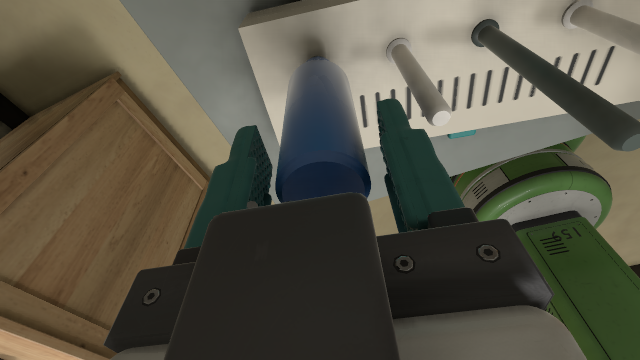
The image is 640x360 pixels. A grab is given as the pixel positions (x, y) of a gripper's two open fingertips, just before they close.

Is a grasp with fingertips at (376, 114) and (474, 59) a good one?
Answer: Yes

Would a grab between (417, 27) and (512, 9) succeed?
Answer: No

